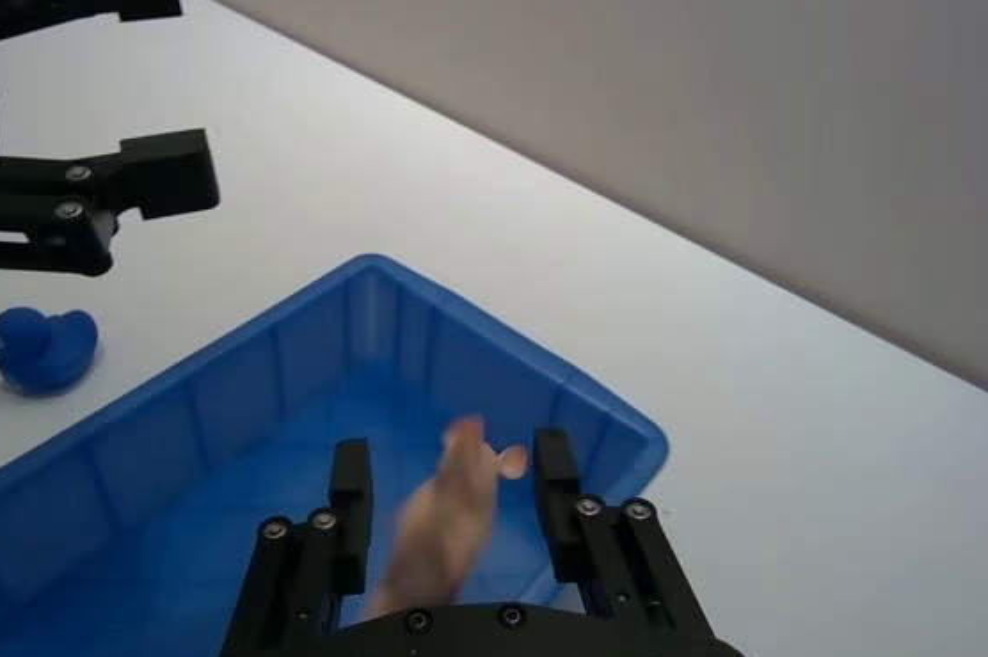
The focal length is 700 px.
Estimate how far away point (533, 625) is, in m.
0.110
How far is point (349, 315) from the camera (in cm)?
36.5
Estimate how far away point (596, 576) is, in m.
0.136
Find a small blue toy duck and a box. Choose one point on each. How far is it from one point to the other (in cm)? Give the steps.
Small blue toy duck: at (43, 348), depth: about 36.0 cm
Box: at (381, 276), depth: about 35.6 cm
Gap in the image plane: about 17.9 cm
Depth gap = 36.0 - 35.6 = 0.4 cm
Total distance = sqrt(gap in the image plane^2 + depth gap^2) = sqrt(17.9^2 + 0.4^2) = 17.9 cm
